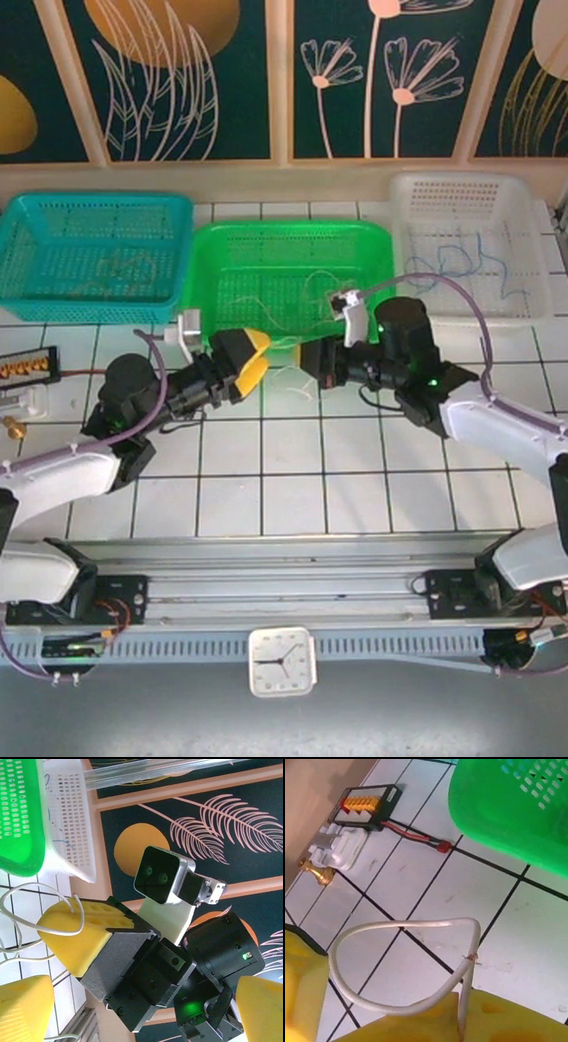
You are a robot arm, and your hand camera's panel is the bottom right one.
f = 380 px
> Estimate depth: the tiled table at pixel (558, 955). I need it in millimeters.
269 mm
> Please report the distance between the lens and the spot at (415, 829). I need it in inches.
18.3 in
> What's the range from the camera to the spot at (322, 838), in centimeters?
57.6 cm
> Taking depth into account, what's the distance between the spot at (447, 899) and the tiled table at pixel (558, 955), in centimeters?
13.2 cm
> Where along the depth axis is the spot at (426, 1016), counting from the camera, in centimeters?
8.0 cm
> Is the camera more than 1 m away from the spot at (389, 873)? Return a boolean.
false
